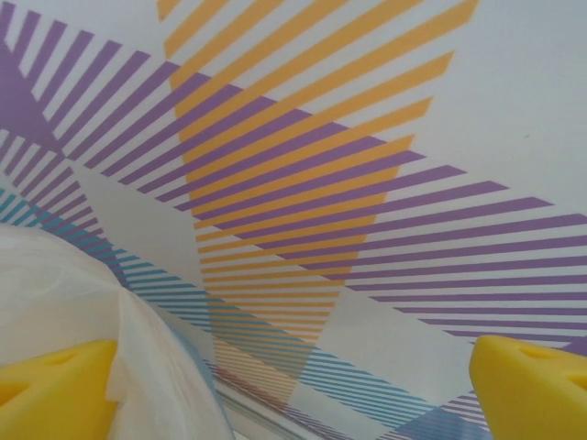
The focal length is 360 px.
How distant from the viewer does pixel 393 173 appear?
11.7 cm

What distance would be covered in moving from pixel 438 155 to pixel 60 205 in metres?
0.27

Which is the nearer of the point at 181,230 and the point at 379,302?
the point at 379,302

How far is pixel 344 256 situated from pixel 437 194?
0.06m

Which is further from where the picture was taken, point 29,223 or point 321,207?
point 29,223

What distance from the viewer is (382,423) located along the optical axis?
0.29 meters

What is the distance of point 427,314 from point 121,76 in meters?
0.17

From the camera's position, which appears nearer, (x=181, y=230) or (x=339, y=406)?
(x=181, y=230)

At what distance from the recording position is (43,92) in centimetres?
17.1

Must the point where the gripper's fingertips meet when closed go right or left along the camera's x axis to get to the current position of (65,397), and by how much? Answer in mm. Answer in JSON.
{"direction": "left", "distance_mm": 47}

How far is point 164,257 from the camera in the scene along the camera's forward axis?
248mm

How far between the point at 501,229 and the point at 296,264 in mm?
94

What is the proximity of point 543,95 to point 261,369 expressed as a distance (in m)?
0.31

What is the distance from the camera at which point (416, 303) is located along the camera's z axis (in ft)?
0.53

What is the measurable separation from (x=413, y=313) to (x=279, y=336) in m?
0.12

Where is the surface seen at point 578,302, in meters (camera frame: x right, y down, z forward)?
(0.099, 0.028, 0.122)

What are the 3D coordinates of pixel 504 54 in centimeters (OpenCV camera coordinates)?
(4.9, -3.8, 8.1)

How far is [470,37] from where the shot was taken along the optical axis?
0.268 ft

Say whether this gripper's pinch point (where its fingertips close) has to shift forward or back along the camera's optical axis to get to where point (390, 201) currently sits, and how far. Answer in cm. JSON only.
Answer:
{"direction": "forward", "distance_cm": 3.3}

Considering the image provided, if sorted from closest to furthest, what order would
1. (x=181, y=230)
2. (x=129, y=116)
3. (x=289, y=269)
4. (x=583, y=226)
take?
(x=583, y=226), (x=129, y=116), (x=289, y=269), (x=181, y=230)

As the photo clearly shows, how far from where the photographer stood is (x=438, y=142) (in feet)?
0.34

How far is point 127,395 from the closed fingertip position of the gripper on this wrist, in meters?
0.04

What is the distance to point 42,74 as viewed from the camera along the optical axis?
0.16 metres

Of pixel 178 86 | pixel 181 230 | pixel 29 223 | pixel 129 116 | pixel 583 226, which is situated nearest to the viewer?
pixel 583 226

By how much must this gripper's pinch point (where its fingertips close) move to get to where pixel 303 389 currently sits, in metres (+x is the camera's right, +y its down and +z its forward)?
(0.011, 0.115, 0.228)

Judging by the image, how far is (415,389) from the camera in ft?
0.74

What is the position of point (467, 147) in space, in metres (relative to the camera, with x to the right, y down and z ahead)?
(0.050, -0.021, 0.100)
